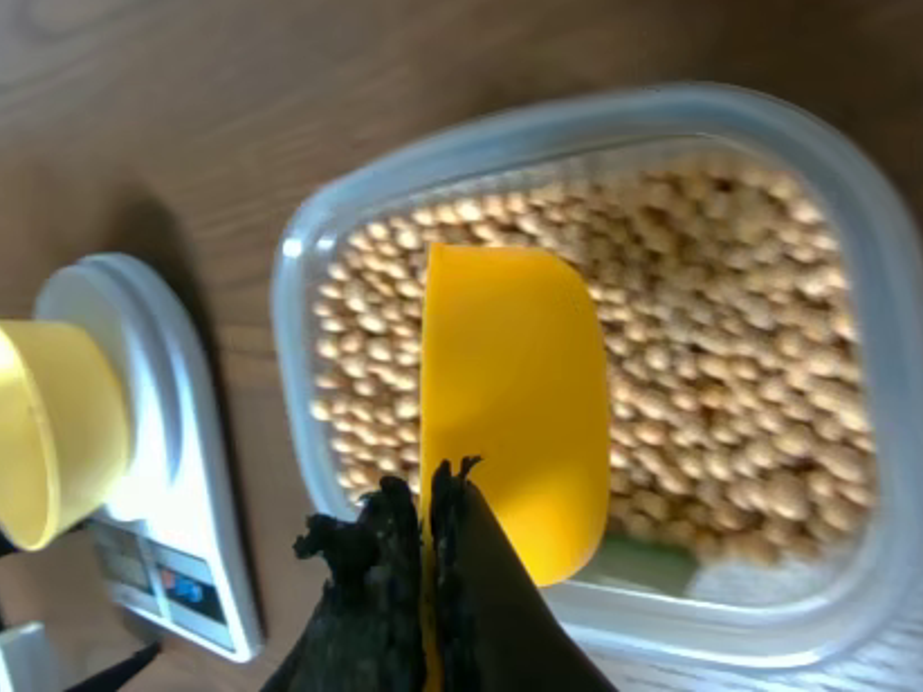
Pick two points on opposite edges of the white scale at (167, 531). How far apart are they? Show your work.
Real size: about 22.2 cm
Opposite edges: (98, 254), (200, 643)
Apparent size = sqrt((200 - 98)^2 + (643 - 254)^2) = 402 px
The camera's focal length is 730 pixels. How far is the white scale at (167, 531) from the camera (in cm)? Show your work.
Depth = focal length * real size / apparent size = 730 * 22.2 / 402 = 40.3 cm
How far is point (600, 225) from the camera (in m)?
0.185
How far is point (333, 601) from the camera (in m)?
0.070
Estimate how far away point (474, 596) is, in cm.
6.5
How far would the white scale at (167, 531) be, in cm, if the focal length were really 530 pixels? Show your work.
Depth = focal length * real size / apparent size = 530 * 22.2 / 402 = 29.3 cm
